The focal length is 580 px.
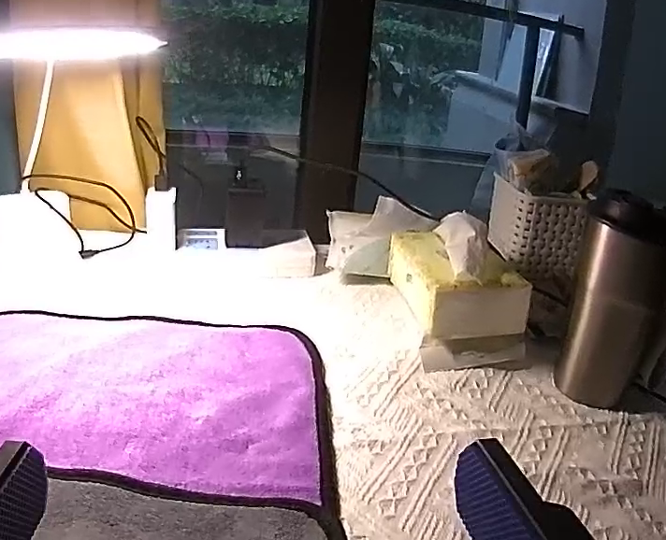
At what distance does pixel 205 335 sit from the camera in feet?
1.560

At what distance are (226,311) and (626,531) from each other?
386mm

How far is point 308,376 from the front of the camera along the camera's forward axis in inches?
17.37

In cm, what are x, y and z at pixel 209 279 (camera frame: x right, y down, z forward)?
(-12.6, 1.0, 57.9)

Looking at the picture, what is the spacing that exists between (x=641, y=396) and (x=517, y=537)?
1.449 ft

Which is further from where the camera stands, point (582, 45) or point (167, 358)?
point (582, 45)

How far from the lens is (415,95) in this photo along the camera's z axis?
2677mm

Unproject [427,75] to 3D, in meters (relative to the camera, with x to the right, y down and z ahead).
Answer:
(0.468, -0.929, 2.640)

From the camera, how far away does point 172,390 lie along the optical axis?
40.4 cm

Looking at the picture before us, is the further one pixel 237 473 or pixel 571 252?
pixel 571 252

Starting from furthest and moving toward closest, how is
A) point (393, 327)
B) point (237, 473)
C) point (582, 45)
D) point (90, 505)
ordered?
point (582, 45) → point (393, 327) → point (237, 473) → point (90, 505)

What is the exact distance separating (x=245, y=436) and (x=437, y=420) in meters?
0.143

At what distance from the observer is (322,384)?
43.8 centimetres

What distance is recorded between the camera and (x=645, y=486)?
0.354 m

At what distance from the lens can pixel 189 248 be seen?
589mm

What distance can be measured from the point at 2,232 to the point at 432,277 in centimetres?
41.8

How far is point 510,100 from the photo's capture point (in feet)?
7.851

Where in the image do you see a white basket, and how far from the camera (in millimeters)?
(539, 225), 581 millimeters
